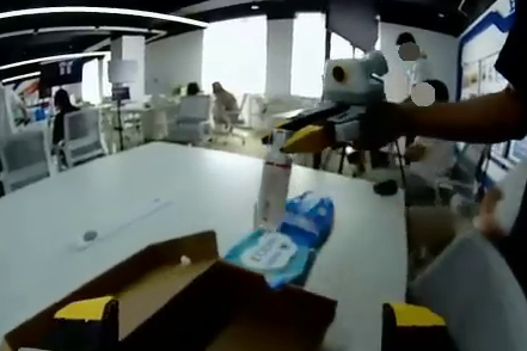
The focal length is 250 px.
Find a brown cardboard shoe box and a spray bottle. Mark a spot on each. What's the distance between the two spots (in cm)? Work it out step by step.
Brown cardboard shoe box: at (218, 345), depth ≈ 27.2 cm
Spray bottle: at (276, 172), depth ≈ 27.3 cm
Gap in the image plane ≈ 22.7 cm
Depth gap = 27.3 − 27.2 = 0.1 cm
Straight-line distance = √(gap in the image plane² + depth gap²) = √(22.7² + 0.1²) = 22.7 cm
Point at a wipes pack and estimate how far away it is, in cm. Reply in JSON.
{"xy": [281, 254], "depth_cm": 40.0}
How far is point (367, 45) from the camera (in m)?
0.985
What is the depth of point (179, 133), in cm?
303.4
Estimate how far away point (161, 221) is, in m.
0.550
